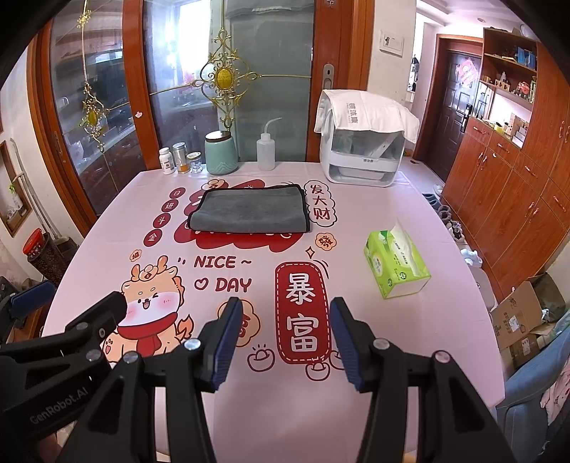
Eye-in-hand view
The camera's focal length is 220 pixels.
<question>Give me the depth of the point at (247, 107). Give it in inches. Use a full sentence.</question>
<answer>In this image, the depth of the point at (247, 107) is roughly 25.9in.</answer>
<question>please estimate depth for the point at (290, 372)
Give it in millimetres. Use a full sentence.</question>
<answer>In camera coordinates, the point at (290, 372) has a depth of 302mm.</answer>
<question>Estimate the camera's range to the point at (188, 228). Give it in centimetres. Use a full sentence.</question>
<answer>In camera coordinates, the point at (188, 228) has a depth of 51.6cm.</answer>
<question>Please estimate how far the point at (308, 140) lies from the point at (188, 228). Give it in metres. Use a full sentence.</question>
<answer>Measured point to point, the point at (308, 140) and the point at (188, 228) are 0.534m apart.</answer>
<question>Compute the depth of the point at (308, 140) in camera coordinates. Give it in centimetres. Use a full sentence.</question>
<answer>The point at (308, 140) appears at a camera distance of 74.6cm.</answer>
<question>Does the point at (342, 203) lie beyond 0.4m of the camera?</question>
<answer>yes</answer>
